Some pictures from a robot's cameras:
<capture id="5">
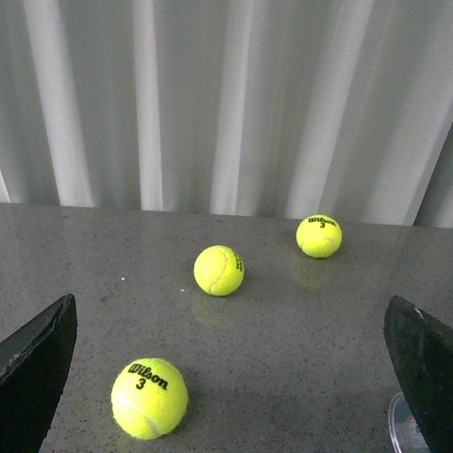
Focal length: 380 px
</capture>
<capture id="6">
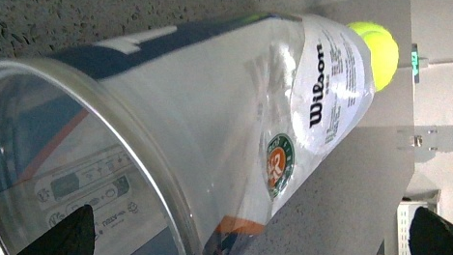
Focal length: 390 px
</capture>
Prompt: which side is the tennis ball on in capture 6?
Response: right

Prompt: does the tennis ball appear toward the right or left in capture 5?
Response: left

